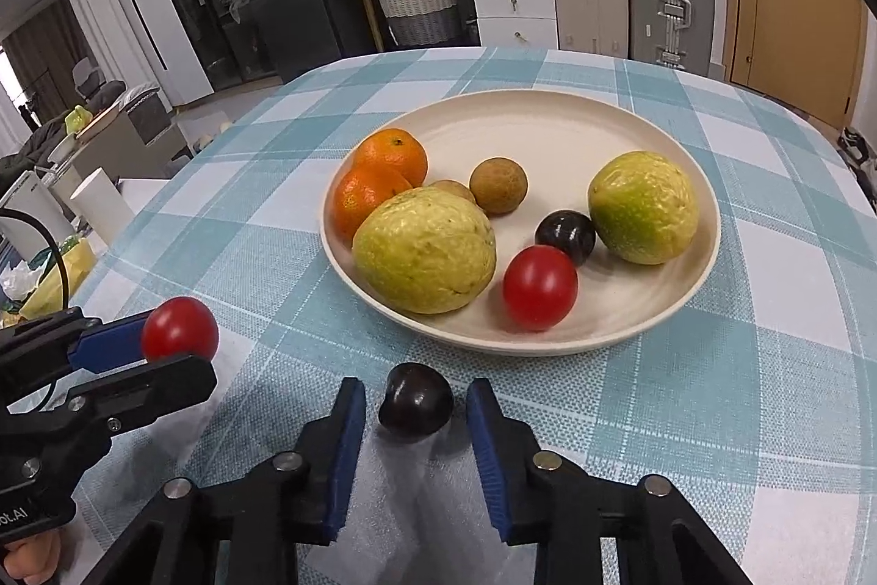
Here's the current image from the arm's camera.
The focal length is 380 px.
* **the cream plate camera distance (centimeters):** 14.2
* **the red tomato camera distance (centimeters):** 12.7
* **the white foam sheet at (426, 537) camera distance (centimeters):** 10.9
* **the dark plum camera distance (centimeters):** 12.1
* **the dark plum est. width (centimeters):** 2.5
